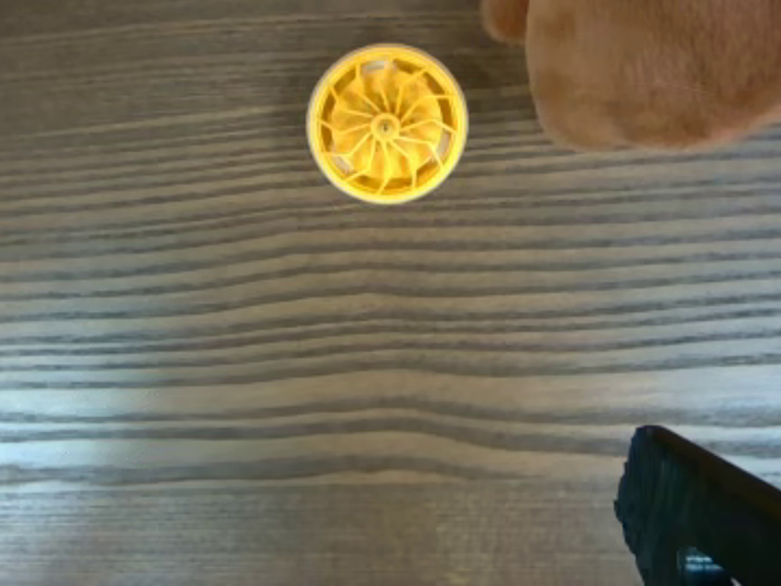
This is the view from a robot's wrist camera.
Query: Plotting raw top-origin pixel (x, y) centers on a standard y-up chart, which point sits nearer the chart's bottom, the small yellow disc at (387, 111) or the brown plush at (703, 9)?
Result: the brown plush
Query: A tray lid slides in from the camera's right side. Which is hidden first: the small yellow disc at (387, 111) or the brown plush at (703, 9)?
Result: the brown plush
Query: An arm moving in from the image's right side grabs the first object it reaches horizontally. Which is it, the brown plush at (703, 9) or the small yellow disc at (387, 111)?
Result: the brown plush
Query: If the photo is rotated 90 degrees clockwise, which ends up farther left: the small yellow disc at (387, 111) or the brown plush at (703, 9)?
Result: the small yellow disc
